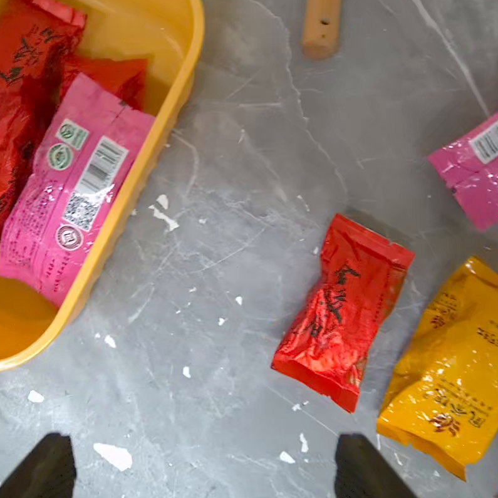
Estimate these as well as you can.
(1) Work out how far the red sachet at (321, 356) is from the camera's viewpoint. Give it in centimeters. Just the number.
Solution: 24.9
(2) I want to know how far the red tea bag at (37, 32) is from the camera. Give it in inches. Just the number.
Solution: 11.1
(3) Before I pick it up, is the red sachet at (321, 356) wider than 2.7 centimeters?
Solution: yes
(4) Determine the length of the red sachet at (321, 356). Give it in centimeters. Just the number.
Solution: 9.8
